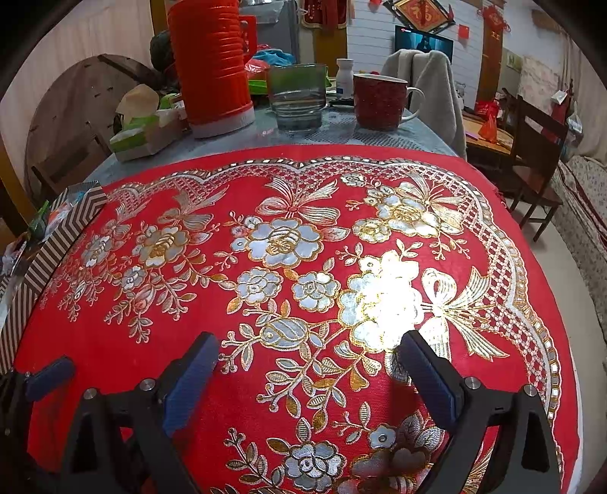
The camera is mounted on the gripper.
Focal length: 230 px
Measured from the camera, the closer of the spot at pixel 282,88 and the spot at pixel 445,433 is the spot at pixel 445,433.
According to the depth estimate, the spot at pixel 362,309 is 13.0 centimetres from the camera.
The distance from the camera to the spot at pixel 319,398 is 10.2 centimetres.
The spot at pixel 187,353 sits 8.8 centimetres from the camera.
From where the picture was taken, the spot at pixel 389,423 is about 9.0 centimetres away.
